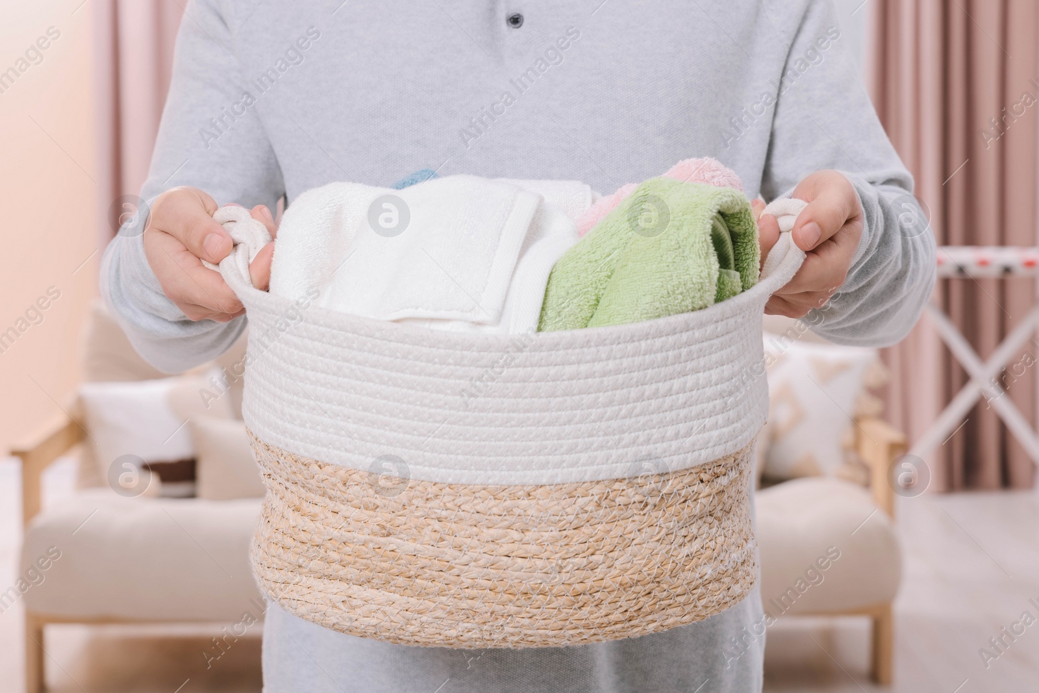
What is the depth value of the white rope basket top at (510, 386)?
About 87 cm
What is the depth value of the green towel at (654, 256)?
About 90 cm
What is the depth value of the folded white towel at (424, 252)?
About 91 cm
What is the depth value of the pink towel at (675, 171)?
About 102 cm
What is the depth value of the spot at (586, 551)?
About 89 cm
